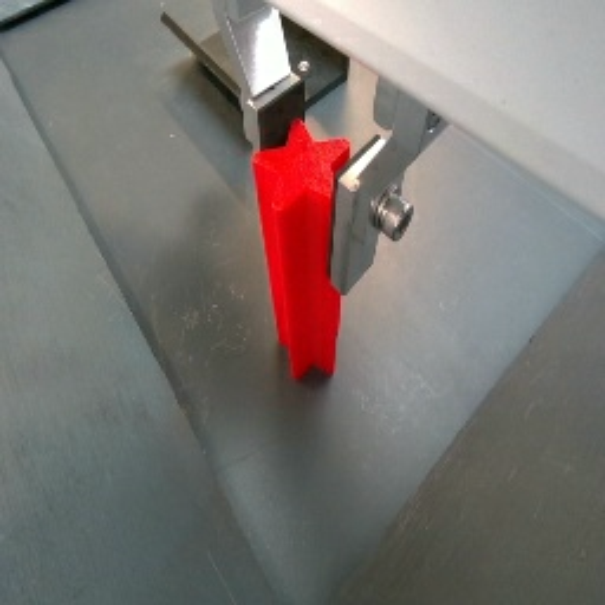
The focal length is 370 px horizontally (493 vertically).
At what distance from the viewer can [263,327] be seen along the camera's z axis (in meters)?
0.218

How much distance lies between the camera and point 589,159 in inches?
2.27

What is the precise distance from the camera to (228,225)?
0.253m

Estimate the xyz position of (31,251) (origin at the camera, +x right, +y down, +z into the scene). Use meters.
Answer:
(-0.144, -0.021, 0.199)

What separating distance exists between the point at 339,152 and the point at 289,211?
0.025m

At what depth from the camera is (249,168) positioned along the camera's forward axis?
0.275m

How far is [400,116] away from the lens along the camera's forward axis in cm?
10.5

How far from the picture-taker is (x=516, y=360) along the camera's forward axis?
19.1 centimetres

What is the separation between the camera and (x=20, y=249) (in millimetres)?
196

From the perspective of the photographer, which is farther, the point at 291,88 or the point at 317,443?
the point at 317,443

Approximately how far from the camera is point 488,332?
0.685ft

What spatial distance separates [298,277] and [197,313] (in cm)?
10.0

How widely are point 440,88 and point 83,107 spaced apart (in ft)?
1.120

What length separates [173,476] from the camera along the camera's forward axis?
0.160 m

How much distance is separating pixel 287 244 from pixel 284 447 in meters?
0.091

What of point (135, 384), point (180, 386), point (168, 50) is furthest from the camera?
point (168, 50)

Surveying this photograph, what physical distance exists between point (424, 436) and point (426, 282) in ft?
0.239

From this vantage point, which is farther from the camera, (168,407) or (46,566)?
(168,407)

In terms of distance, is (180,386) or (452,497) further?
(180,386)

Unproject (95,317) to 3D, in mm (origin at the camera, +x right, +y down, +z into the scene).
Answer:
(-106, 6, 194)

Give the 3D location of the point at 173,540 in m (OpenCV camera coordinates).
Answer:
(-0.048, 0.070, 0.143)

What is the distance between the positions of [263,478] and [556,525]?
12.0cm

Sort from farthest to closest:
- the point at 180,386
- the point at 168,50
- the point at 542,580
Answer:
the point at 168,50 → the point at 180,386 → the point at 542,580
